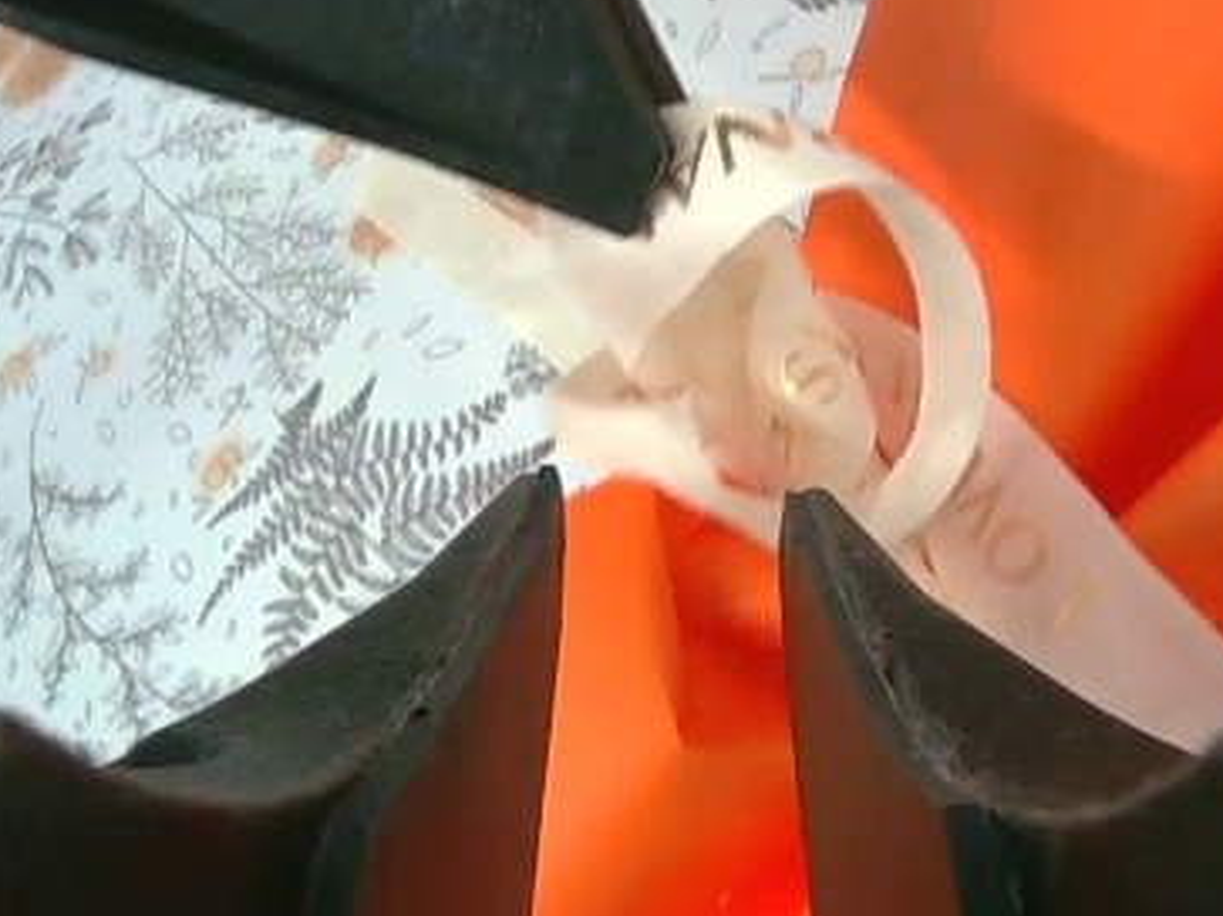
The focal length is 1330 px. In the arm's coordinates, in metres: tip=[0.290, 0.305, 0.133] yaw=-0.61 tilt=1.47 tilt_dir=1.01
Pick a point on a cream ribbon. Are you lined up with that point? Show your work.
Cream ribbon: pixel (732, 385)
Going straight down, the gripper lands at: (961, 786)
Offset right in the picture ≈ 0.003 m
Offset up in the picture ≈ 0.024 m
Picture right, in the arm's axes = (cos(yaw), sin(yaw)) = (cos(-0.61), sin(-0.61)) = (0.820, -0.573)
Picture up, in the arm's axes = (-sin(yaw), cos(yaw)) = (0.573, 0.820)
Move = offset right · picture right + offset up · picture up = 0.003 · (0.820, -0.573) + 0.024 · (0.573, 0.820) = (0.016, 0.018) m
New position = tip + move = (0.290, 0.305) + (0.016, 0.018) = (0.306, 0.323) m
Distance to move = √(0.016² + 0.018²) = 0.024 m
Lined up (within 0.02 m)? 0.024 ≥ 0.02, so no
